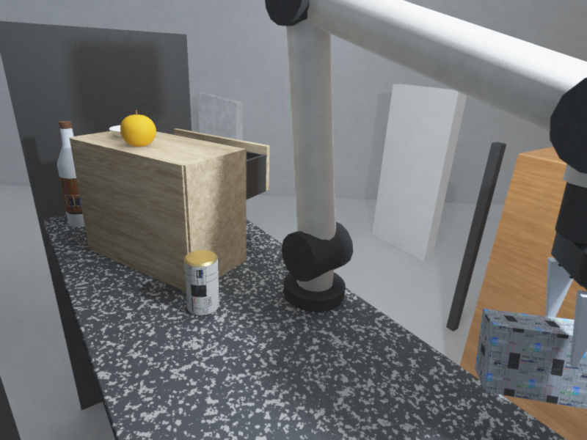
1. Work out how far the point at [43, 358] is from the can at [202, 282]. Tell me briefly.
It comes to 66.3 in.
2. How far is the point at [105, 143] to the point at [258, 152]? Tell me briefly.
I'd say 14.5 in.
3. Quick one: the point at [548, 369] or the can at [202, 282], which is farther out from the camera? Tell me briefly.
The more distant is the can at [202, 282].
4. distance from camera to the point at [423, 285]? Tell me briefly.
The point at [423, 285] sits about 107.9 in away.
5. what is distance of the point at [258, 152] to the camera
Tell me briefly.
The depth is 40.9 in.
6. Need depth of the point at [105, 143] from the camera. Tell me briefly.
Its depth is about 35.2 in.
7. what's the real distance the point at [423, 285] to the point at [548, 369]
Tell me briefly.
Approximately 91.7 in.
